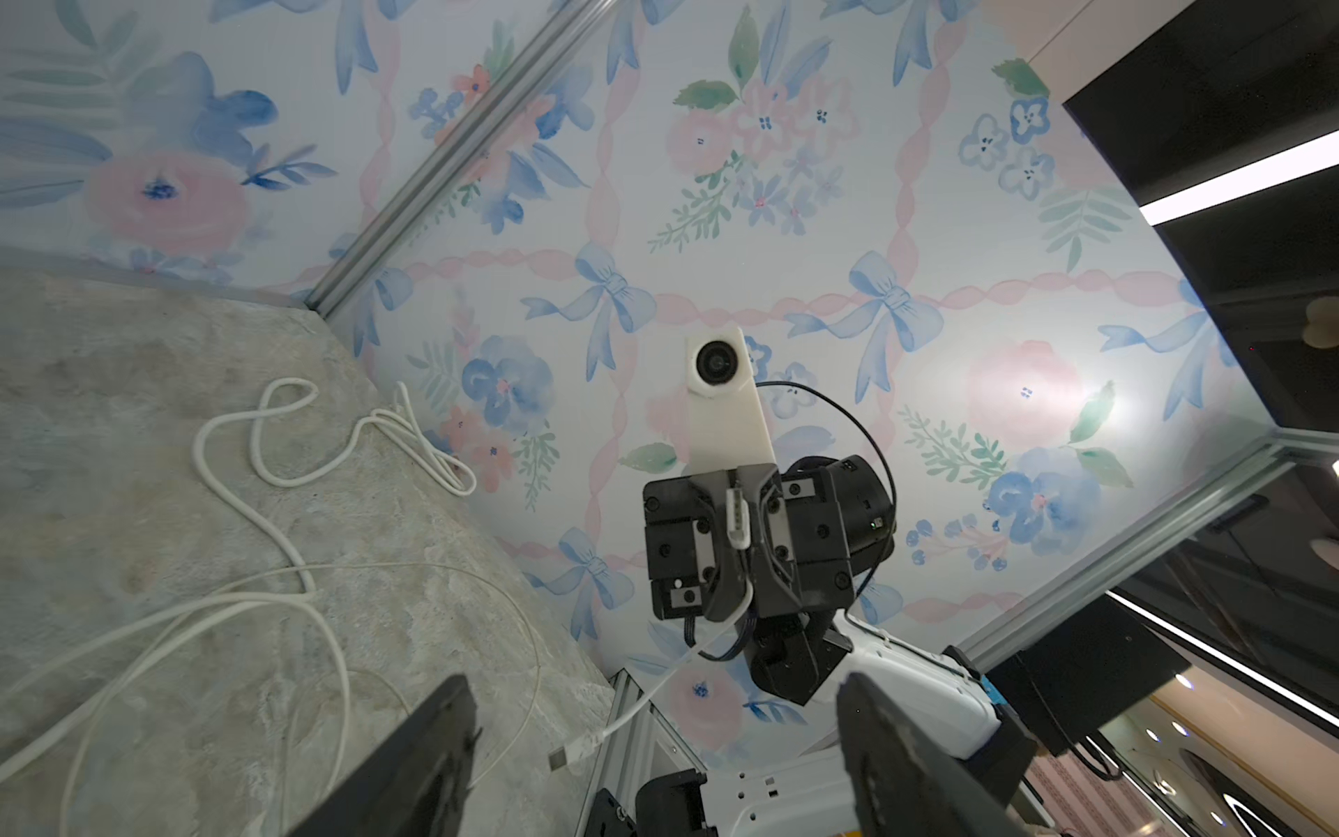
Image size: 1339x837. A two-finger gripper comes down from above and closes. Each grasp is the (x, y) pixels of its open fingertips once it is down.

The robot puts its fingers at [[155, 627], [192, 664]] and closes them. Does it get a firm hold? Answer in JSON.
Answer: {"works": true}

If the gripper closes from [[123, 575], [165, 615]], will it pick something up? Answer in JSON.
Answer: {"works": false, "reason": "misses"}

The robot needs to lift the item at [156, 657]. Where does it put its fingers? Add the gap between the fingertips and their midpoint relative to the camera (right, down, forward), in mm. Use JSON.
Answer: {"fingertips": [[165, 624], [199, 658]], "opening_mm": 32, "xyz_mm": [-333, 140, 325]}

